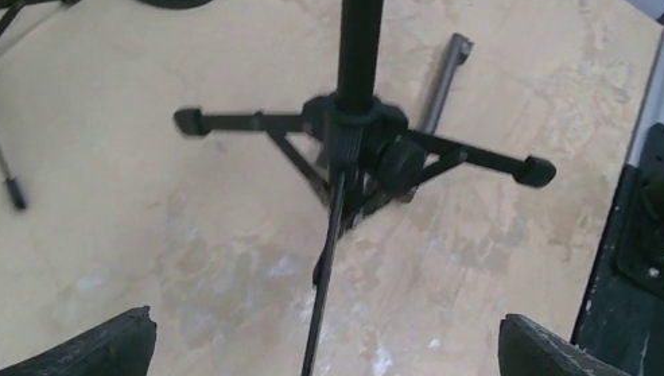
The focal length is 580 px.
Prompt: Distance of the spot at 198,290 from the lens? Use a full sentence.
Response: The camera sees the spot at 198,290 at a depth of 408 millimetres.

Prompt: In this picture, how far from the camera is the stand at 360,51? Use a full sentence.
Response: In camera coordinates, the stand at 360,51 has a depth of 203 millimetres.

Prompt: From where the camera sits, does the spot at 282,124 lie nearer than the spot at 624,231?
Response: yes

